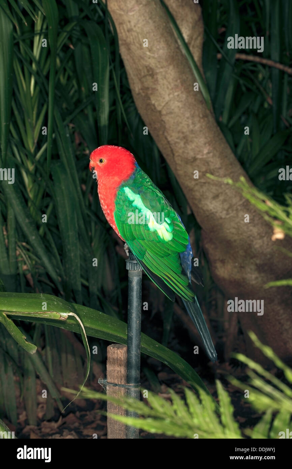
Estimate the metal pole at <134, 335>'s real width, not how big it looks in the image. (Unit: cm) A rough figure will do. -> approximately 2cm
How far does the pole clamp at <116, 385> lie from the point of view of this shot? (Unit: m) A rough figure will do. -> approximately 1.11m
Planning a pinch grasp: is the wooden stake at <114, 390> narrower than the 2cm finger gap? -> no
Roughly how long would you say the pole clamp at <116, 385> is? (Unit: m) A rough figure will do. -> approximately 0.07m
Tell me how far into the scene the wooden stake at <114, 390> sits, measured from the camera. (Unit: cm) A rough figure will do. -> approximately 112cm
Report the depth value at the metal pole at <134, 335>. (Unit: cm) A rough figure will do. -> approximately 104cm
